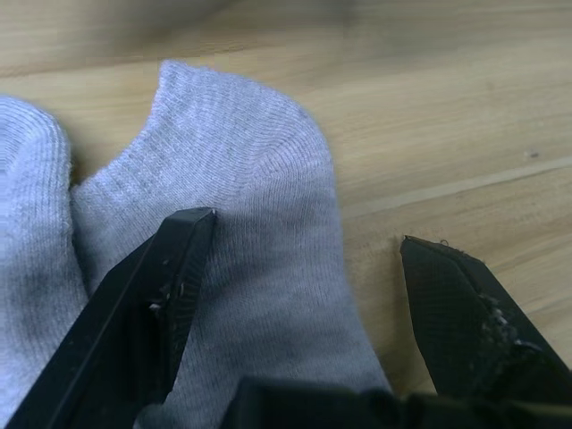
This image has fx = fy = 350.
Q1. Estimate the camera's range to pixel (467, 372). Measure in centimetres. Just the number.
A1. 7.0

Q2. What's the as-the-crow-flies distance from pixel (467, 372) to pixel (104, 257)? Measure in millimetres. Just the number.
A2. 89

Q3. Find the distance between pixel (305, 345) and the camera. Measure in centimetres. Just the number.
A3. 9.2

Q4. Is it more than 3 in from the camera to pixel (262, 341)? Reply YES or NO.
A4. YES.

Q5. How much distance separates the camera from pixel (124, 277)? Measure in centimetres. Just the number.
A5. 6.6

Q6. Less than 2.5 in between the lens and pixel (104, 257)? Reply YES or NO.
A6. NO.

